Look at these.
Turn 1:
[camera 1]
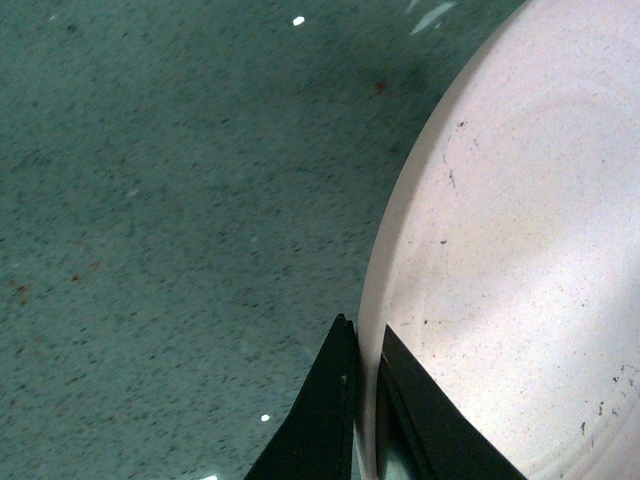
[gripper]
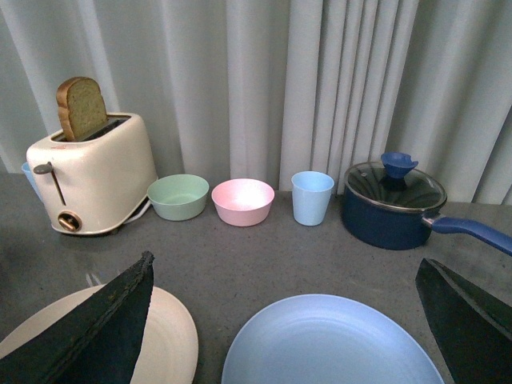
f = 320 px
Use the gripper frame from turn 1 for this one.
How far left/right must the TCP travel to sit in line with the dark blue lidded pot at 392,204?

Right: 200 millimeters

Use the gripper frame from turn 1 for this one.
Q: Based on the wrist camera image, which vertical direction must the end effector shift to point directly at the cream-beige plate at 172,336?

Down

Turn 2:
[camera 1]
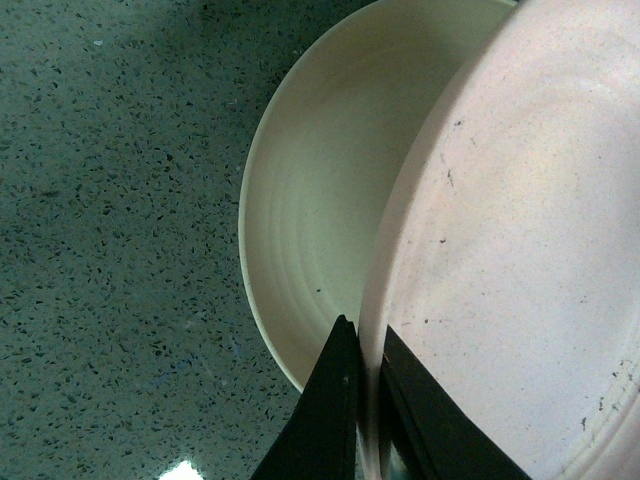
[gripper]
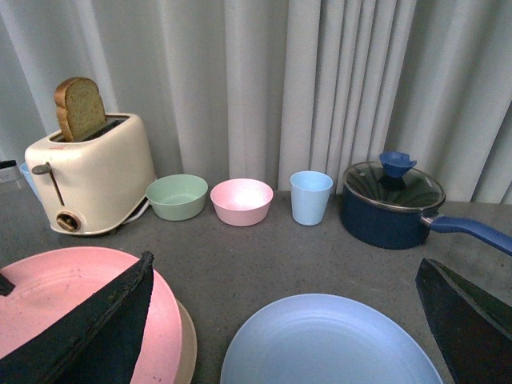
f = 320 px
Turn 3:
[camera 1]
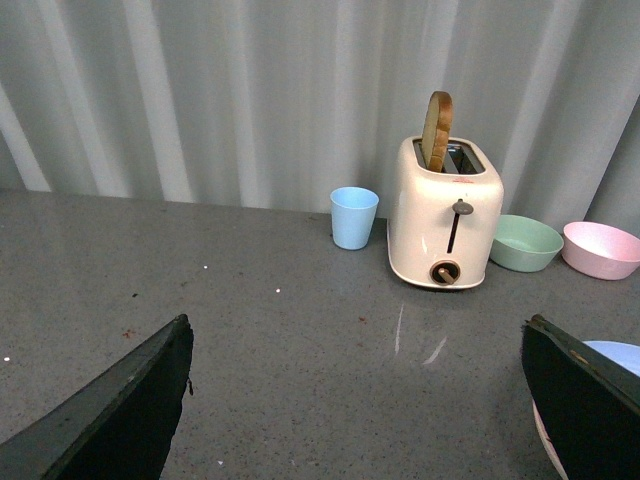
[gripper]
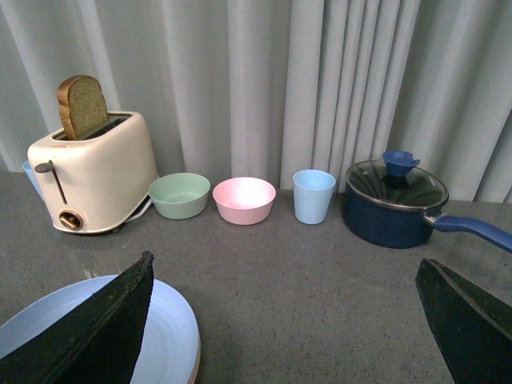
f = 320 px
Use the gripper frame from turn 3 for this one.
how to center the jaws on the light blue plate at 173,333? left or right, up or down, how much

Left: 104 millimeters and down: 251 millimeters

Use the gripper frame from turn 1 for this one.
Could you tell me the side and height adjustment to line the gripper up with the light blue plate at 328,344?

Right: 76 millimeters and down: 268 millimeters

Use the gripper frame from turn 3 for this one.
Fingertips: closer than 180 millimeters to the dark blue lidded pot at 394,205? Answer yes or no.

No

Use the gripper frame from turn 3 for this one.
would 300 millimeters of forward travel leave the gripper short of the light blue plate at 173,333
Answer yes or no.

No

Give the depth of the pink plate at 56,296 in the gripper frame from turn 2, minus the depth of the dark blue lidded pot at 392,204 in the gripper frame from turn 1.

-112 millimeters

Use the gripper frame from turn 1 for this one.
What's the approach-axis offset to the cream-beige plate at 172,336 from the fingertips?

159 millimeters

